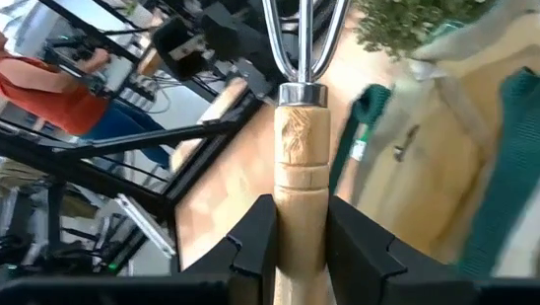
I need to know: is the person at x=47, y=79 over 400 cm from the camera?
nope

Of the surface at x=50, y=191 and the surface at x=511, y=136, is the latter farther from the camera?
nope

Figure out whether the surface at x=372, y=137 or the surface at x=260, y=127 is nearer the camera. Use a full sentence.
In the comparison between the surface at x=260, y=127 and the surface at x=372, y=137, the closer to the camera is the surface at x=372, y=137.

What's the spatial distance between the person at x=47, y=79 and the surface at x=511, y=136? Use a full sentence.
The Euclidean distance from the person at x=47, y=79 to the surface at x=511, y=136 measures 203 cm.

What's the camera depth reading for the surface at x=452, y=178? Use a full sentence.
The z-distance from the camera to the surface at x=452, y=178 is 24 cm.

please estimate depth for the surface at x=381, y=150
Use a full sentence.
The photo places the surface at x=381, y=150 at a depth of 18 cm.

